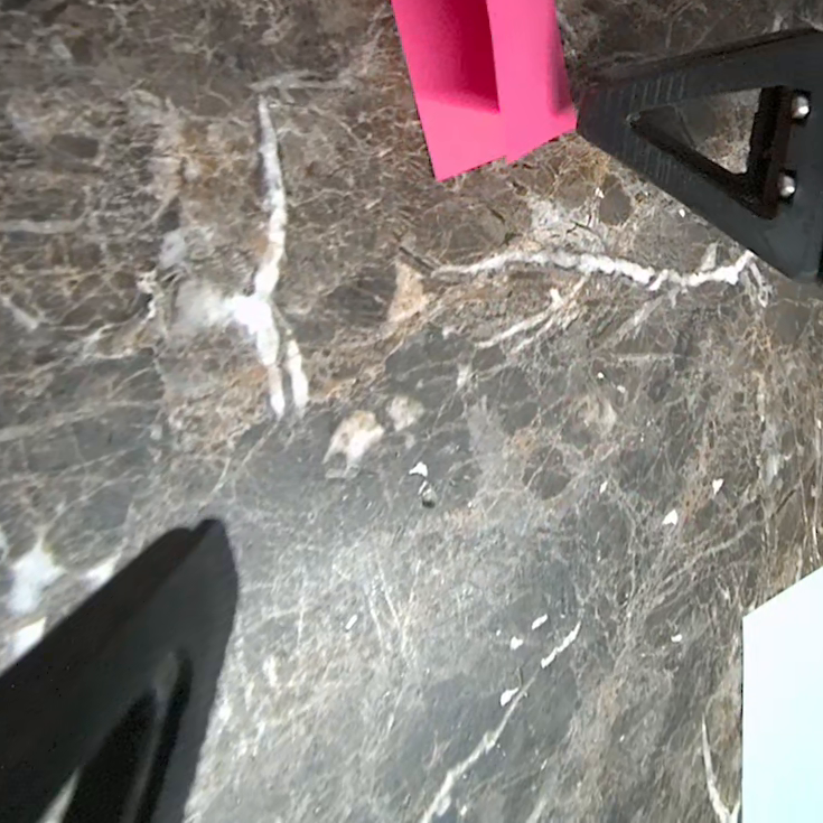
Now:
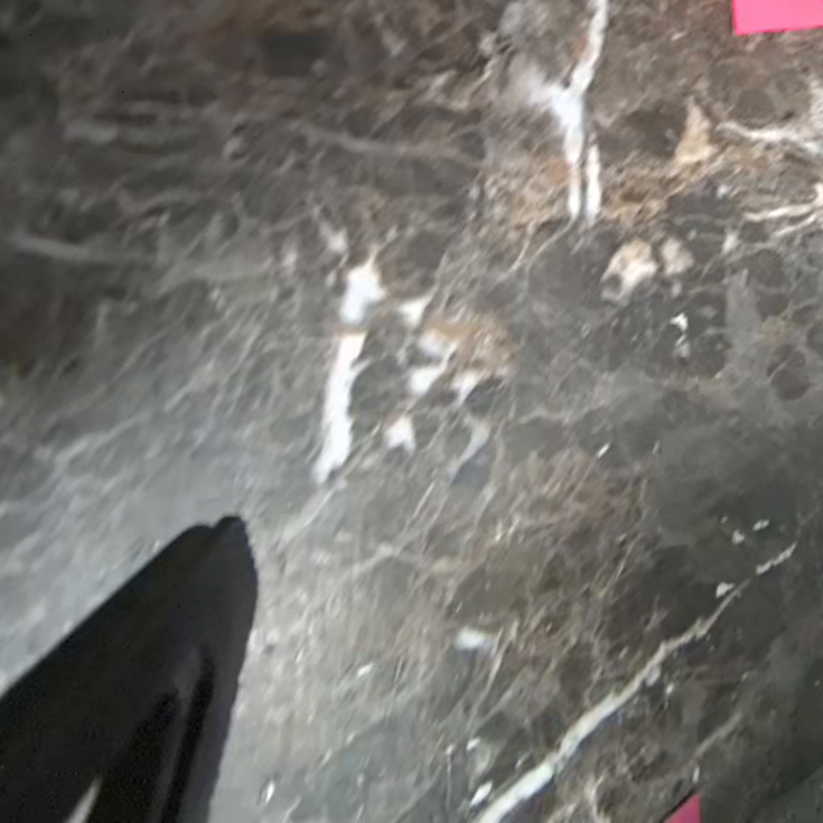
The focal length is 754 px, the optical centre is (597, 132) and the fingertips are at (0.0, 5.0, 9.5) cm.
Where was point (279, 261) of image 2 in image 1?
out of view
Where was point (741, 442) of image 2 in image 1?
[506, 555]
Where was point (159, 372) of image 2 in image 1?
out of view
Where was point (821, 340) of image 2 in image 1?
[577, 431]
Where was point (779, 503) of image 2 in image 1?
[556, 594]
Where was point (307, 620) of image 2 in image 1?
out of view
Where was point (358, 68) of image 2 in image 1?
out of view
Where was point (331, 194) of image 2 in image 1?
out of view
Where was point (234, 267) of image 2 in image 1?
out of view
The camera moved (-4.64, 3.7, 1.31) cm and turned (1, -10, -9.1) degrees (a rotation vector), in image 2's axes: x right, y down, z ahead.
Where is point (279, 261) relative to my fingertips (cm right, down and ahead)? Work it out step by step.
Same point in image 1: out of view, so can't triangulate
Depth by eye ≈ 13.6 cm
Right of the camera = (x − centre x) × depth / focal length = (279 − 597) × 13.6 / 754 = -5.7 cm
Down from the camera = (y − centre y) × depth / focal length = (261 − 132) × 13.6 / 754 = 2.3 cm
From the fingertips = (right, down, depth) − fingertips = (-5.7, 2.3, 13.6) − (0.0, 5.0, 9.5) = (-5.7, -2.7, 4.1) cm
Between the fingers? no
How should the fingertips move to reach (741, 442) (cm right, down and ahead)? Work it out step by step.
Same point in image 1: (506, 555)
Lens distortion: small
With the camera's turn undone = (506, 555) rotated by (-1, 10, 9.1) degrees = (571, 557)
Parallax in x = 571 − 741 = -170 px
Pixels from centre = 571 − 597 = -26 px
Depth = (focal length × move right − pixels from centre × move ahead) / parallax = (754 × (-4.64) − (-26) × 1.31) / (-170) = (-3498.56 − (-34.06)) / (-170) = -3464.5 / (-170) = 20.4 cm
Right of the camera ≈ 3.9 cm
Down from the camera ≈ 7.9 cm
From the fingertips = (right, down, depth) − fingertips = (3.9, 7.9, 20.4) − (0.0, 5.0, 9.5) = (3.9, 2.9, 10.9) cm
Between the fingers? no
